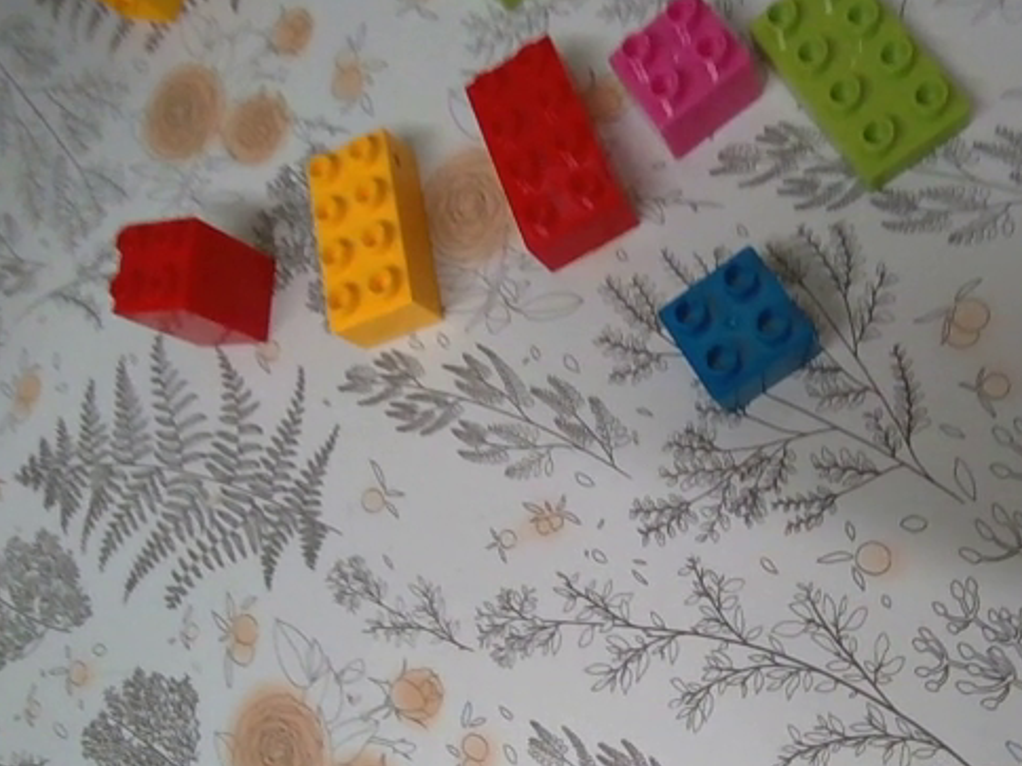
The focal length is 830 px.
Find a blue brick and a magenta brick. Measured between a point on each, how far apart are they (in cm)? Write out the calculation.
Blue brick: pixel (737, 330), depth ≈ 22.1 cm
Magenta brick: pixel (687, 68), depth ≈ 23.5 cm
Offset across the image ≈ 7.9 cm
Depth offset = 23.5 - 22.1 = 1.4 cm
Straight-line distance = √(offset across the image² + depth offset²) = √(7.9² + 1.4²) = 8.0 cm
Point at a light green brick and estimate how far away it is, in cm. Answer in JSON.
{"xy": [852, 62], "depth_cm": 22.8}
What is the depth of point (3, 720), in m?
0.320
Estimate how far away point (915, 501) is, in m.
0.218
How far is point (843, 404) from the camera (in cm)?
22.7
